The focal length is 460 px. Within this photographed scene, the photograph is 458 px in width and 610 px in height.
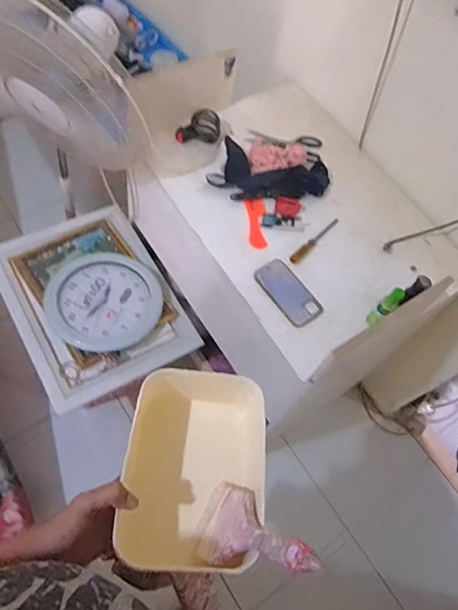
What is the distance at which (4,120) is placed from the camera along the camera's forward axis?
2048mm

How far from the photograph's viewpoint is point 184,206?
1033mm

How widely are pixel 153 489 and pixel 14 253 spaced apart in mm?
968

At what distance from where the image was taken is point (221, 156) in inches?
43.41

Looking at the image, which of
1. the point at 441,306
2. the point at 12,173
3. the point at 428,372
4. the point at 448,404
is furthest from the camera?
the point at 12,173

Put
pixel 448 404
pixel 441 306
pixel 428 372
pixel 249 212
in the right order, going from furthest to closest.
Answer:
pixel 448 404
pixel 428 372
pixel 441 306
pixel 249 212

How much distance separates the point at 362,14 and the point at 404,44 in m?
0.214

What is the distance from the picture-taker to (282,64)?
4.394 ft

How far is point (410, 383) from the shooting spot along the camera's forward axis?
4.743 ft

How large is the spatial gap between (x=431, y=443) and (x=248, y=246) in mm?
1212

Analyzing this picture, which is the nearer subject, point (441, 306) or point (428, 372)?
point (441, 306)

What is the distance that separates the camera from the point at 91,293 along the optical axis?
1.216 metres

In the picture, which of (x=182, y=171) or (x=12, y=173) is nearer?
(x=182, y=171)

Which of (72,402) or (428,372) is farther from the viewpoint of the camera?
(428,372)

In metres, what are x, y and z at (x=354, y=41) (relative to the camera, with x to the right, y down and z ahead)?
(0.322, -0.675, 1.182)

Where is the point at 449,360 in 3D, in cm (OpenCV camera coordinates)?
(61.4, 15.5, 128.4)

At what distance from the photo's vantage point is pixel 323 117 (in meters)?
1.287

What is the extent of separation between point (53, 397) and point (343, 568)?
3.252 feet

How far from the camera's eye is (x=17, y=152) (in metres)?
2.101

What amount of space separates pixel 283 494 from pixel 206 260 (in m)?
0.828

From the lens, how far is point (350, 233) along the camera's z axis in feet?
3.476

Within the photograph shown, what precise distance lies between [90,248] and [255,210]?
52.8 cm

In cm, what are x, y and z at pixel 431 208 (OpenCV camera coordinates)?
(47.5, -22.6, 107.9)
